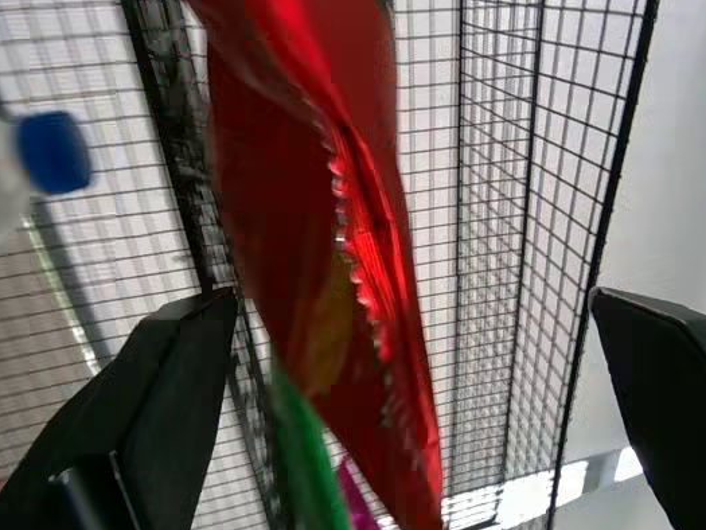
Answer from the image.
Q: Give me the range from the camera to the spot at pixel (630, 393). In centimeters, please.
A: 9 centimeters
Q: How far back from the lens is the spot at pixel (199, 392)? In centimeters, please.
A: 8 centimeters
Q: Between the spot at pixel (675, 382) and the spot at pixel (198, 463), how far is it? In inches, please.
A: 3 inches
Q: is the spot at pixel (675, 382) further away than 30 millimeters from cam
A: Yes
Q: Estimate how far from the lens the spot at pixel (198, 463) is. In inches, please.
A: 3 inches
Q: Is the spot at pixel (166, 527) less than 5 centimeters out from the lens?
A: No
